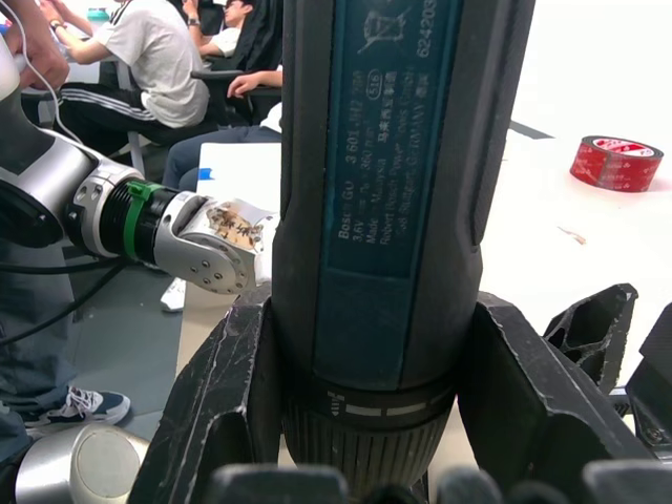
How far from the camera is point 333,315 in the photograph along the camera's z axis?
6.6cm

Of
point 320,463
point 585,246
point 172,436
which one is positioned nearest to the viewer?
point 172,436

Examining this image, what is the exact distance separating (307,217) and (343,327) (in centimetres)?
1.9

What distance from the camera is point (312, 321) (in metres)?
0.068

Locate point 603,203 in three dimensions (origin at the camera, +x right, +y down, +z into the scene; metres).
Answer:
(0.343, -0.066, 0.530)

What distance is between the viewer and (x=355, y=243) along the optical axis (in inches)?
2.43

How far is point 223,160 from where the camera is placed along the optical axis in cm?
59.4

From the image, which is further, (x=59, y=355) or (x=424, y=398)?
(x=59, y=355)

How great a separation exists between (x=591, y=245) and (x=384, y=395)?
0.444m

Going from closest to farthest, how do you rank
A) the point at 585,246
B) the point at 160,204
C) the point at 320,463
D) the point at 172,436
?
the point at 172,436
the point at 320,463
the point at 160,204
the point at 585,246

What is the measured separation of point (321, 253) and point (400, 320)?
0.016 m

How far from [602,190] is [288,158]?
0.636 metres

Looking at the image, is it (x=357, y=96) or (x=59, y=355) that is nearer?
(x=357, y=96)

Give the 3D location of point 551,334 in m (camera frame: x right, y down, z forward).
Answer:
(0.075, 0.029, 0.145)

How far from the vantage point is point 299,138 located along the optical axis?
0.060 m

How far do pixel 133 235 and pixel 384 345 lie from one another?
24.2 centimetres

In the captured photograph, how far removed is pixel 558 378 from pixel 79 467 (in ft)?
1.149

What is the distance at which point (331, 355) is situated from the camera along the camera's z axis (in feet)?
0.227

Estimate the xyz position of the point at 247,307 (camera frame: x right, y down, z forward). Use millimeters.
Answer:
(-16, 10, 74)

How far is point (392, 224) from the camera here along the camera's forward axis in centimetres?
6.0

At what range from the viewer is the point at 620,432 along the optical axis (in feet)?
0.182

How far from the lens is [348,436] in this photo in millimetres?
75

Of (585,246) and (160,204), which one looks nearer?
(160,204)
